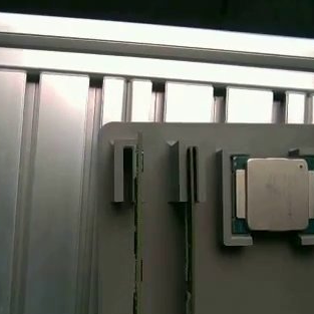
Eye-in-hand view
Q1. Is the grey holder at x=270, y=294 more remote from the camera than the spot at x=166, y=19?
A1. no

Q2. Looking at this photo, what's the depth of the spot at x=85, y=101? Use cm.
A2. 25.1 cm

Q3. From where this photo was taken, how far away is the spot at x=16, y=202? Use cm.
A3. 23.6 cm

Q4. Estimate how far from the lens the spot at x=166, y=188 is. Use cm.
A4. 24.4 cm

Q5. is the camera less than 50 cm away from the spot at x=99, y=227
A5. yes

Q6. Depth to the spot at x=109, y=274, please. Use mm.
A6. 233 mm

